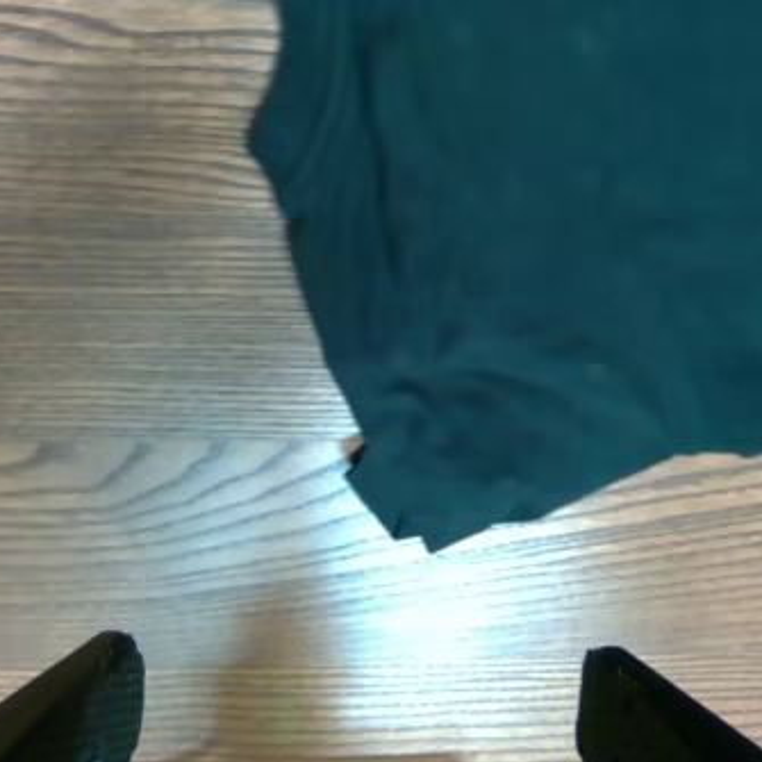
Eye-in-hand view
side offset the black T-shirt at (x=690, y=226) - 12.2 cm to the right
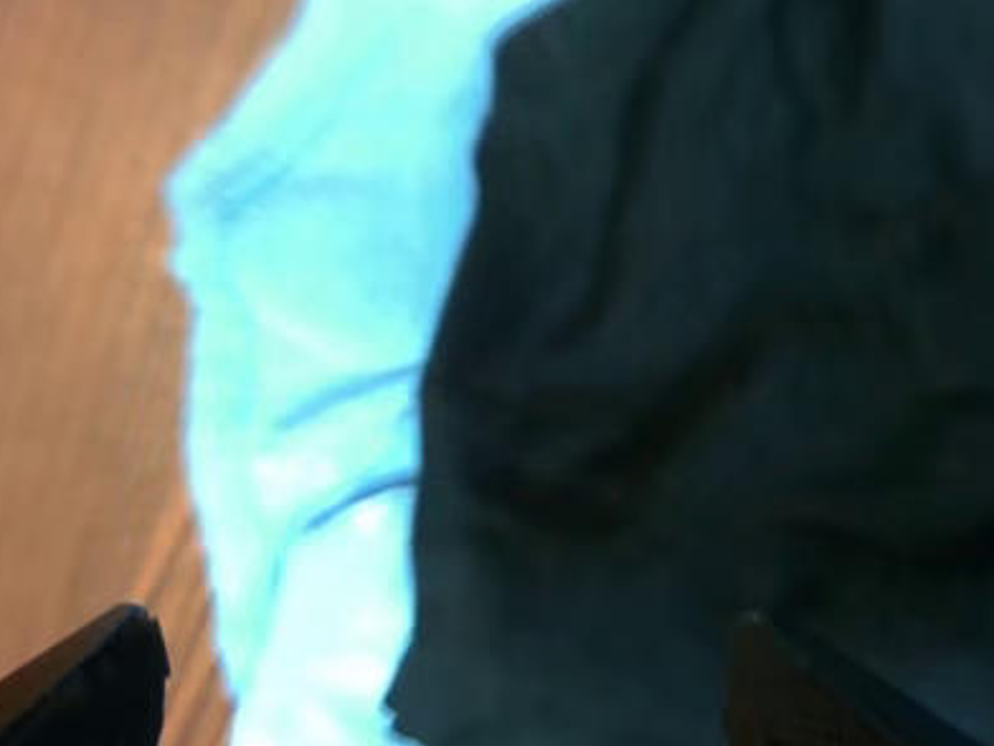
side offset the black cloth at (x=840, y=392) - 9.5 cm to the right
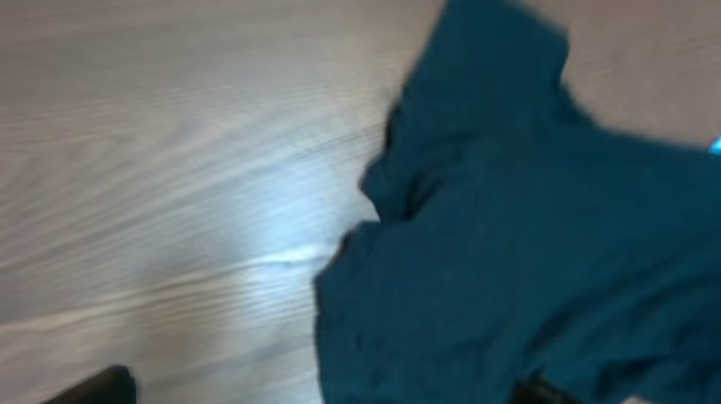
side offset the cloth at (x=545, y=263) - 21.1 cm to the right
